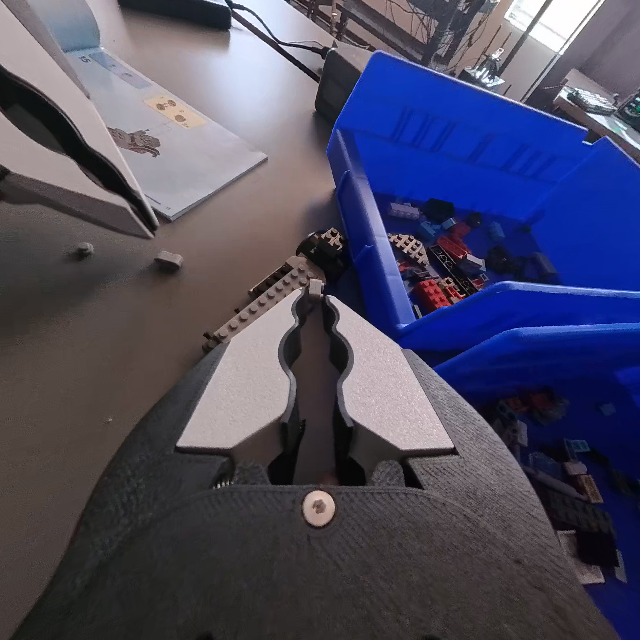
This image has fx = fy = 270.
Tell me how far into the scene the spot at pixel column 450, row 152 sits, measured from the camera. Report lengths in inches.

It's 10.7 in away.

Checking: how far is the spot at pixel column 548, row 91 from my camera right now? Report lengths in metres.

2.370 m or so.

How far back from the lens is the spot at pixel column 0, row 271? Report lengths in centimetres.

About 15.0 cm.

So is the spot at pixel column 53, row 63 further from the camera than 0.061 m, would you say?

Yes

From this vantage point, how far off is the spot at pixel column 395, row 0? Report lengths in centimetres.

Close to 250.2 cm.

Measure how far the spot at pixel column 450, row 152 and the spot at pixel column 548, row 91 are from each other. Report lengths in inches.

131.2 in

